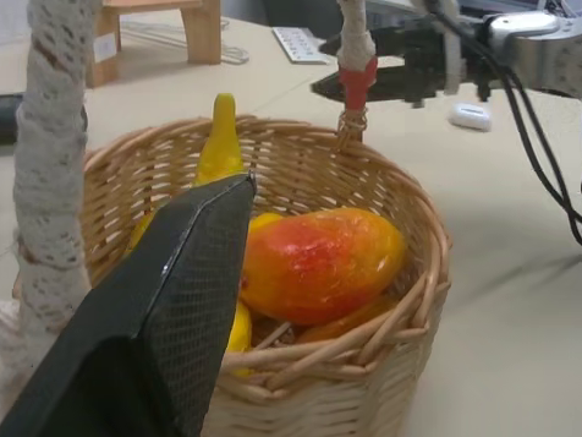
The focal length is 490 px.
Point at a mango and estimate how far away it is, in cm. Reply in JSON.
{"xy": [314, 267], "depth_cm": 20.3}
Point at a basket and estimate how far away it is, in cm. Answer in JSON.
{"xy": [345, 389], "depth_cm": 17.4}
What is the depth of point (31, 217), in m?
0.13
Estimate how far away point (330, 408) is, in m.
0.18
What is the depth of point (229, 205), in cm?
8.7
